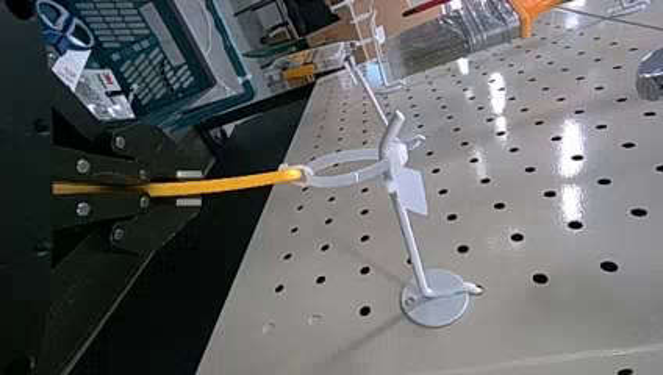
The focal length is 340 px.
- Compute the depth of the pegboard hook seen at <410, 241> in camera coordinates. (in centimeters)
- 15.2 centimeters
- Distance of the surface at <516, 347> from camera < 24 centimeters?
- yes
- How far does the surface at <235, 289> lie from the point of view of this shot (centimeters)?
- 23.4 centimeters
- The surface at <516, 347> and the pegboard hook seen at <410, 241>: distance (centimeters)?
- 6.1 centimeters
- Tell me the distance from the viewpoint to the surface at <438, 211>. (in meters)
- 0.225 meters
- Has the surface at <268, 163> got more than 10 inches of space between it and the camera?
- yes
